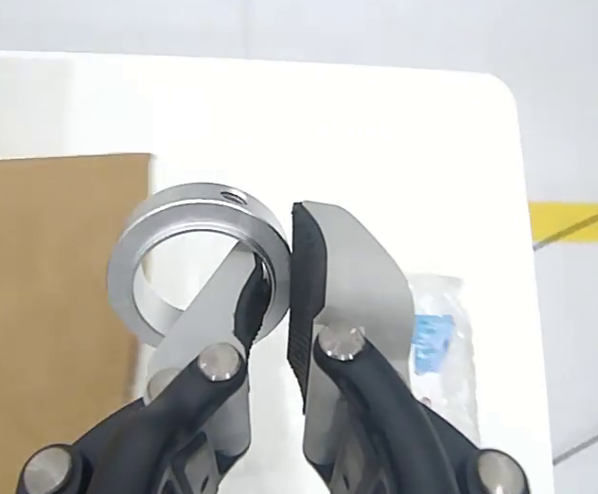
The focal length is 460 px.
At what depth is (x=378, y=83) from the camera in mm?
435

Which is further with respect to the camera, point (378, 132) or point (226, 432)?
point (378, 132)

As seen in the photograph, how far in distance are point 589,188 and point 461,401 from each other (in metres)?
1.007

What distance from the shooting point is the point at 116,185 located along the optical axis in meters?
0.216

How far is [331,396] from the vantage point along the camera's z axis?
88mm

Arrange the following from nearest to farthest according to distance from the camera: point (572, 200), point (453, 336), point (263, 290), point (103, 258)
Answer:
point (263, 290) < point (103, 258) < point (453, 336) < point (572, 200)

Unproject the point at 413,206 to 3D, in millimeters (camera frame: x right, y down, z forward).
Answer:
(103, -32, 416)

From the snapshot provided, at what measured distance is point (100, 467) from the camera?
0.069 metres

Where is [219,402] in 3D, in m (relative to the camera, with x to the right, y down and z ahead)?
(-0.014, 0.028, 0.082)

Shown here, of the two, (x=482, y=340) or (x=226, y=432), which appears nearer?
(x=226, y=432)

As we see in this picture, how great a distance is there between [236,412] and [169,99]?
0.375 metres

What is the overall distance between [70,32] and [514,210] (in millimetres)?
1080

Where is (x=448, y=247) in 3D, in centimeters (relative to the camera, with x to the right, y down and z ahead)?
(13.2, 0.5, 41.2)

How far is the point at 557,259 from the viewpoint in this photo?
3.517 ft

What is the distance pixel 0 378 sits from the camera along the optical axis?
20.6cm

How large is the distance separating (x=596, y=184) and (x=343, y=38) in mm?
734

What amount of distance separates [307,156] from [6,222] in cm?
25.6

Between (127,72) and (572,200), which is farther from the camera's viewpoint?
(572,200)

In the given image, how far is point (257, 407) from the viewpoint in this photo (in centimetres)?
37.7

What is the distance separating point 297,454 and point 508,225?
270mm

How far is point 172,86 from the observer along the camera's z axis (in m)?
0.412

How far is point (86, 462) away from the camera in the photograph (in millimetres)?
74

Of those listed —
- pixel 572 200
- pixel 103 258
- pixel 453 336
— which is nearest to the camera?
pixel 103 258
